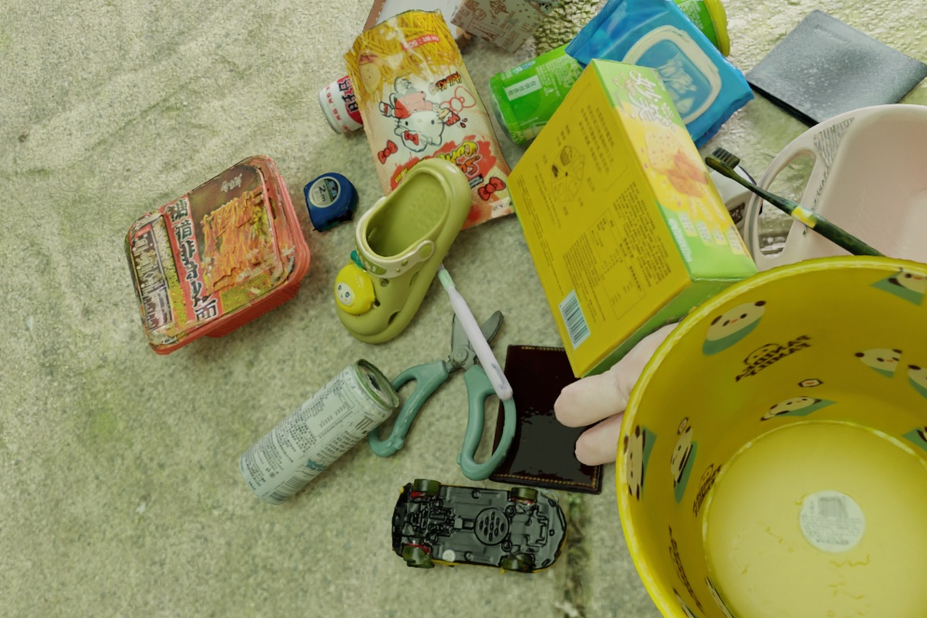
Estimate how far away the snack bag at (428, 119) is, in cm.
81.9
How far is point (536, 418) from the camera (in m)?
0.714
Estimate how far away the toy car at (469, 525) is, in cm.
69.9
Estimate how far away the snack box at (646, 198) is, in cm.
69.1
